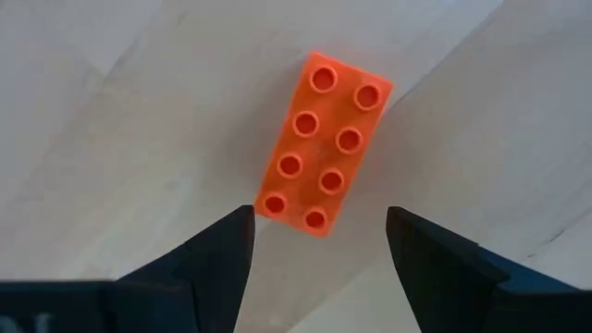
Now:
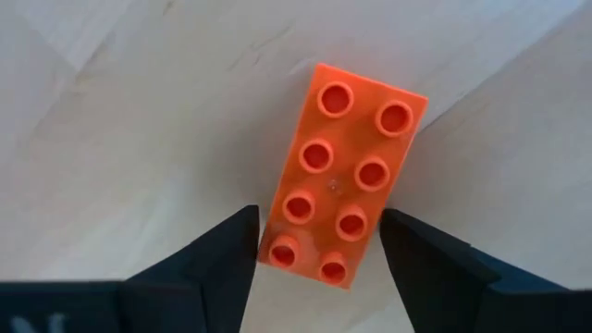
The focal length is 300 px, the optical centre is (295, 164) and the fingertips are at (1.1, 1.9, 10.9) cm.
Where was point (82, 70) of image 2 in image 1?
[108, 75]
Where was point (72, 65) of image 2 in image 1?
[100, 70]
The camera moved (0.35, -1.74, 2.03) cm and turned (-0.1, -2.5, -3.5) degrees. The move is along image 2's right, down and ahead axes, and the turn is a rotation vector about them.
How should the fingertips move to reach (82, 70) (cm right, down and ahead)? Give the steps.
In image 1: (108, 75)
Lens distortion: small
Without the rotation = (108, 75) rotated by (0.1, 2.5, 3.5) degrees = (131, 66)
Disparity in x = 131 - 82 = 49 px
Pixels from centre = 131 - 295 = -164 px
Depth = (focal length · move right - pixels from centre · move ahead) / disparity = (300 · 0.35 - (-164) · 2.03) / 49 = (105 - (-332.92)) / 49 = 437.92 / 49 = 8.9 cm
Right of the camera = (x - centre x) · depth / focal length = (82 - 295) · 8.9 / 300 = -6.3 cm
Down from the camera = (y - centre y) · depth / focal length = (70 - 164) · 8.9 / 300 = -2.8 cm
From the fingertips = (right, down, depth) - fingertips = (-6.3, -2.8, 8.9) - (1.1, 1.9, 10.9) = (-7.4, -4.7, -2.0) cm
Would the fingertips close on that exact spot? no
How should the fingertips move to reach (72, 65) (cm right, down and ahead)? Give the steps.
In image 1: (100, 70)
Lens distortion: small
Without the rotation = (100, 70) rotated by (0.1, 2.5, 3.5) degrees = (124, 61)
Disparity in x = 124 - 72 = 52 px
Pixels from centre = 124 - 295 = -171 px
Depth = (focal length · move right - pixels from centre · move ahead) / disparity = (300 · 0.35 - (-171) · 2.03) / 52 = (105 - (-347.13)) / 52 = 452.13 / 52 = 8.7 cm
Right of the camera = (x - centre x) · depth / focal length = (72 - 295) · 8.7 / 300 = -6.5 cm
Down from the camera = (y - centre y) · depth / focal length = (65 - 164) · 8.7 / 300 = -2.9 cm
From the fingertips = (right, down, depth) - fingertips = (-6.5, -2.9, 8.7) - (1.1, 1.9, 10.9) = (-7.6, -4.8, -2.2) cm
Would the fingertips close on that exact spot? no
